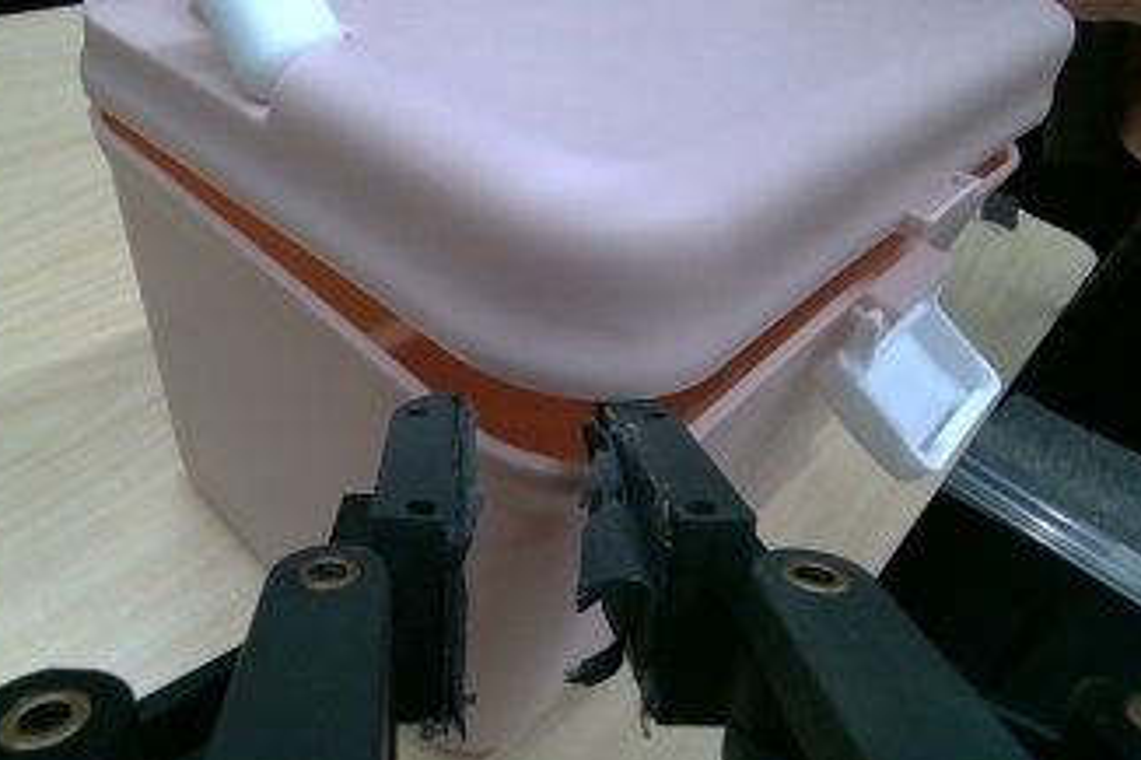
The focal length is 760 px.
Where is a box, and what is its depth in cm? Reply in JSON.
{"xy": [551, 204], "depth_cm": 8.8}
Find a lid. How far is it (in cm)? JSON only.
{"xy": [586, 173], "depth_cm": 8.9}
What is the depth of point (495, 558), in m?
0.12
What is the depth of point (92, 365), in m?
0.29
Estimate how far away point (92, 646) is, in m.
0.21
